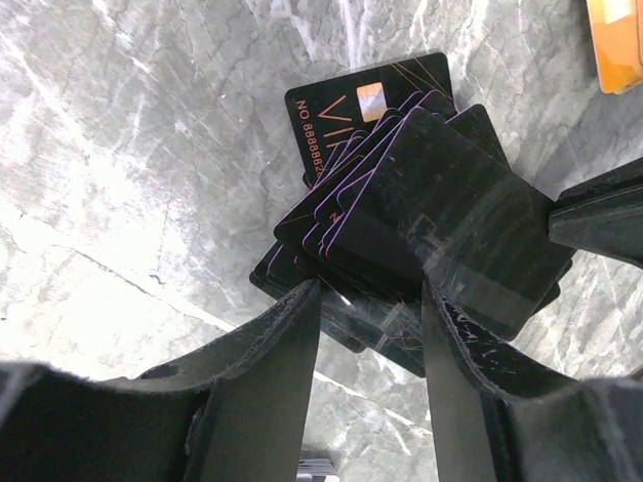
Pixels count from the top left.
<question>How far would the fingers have to move in a straight line to touch the black credit card at (335, 107)?
[A] 6.0 cm [B] 3.8 cm</question>
<answer>A</answer>
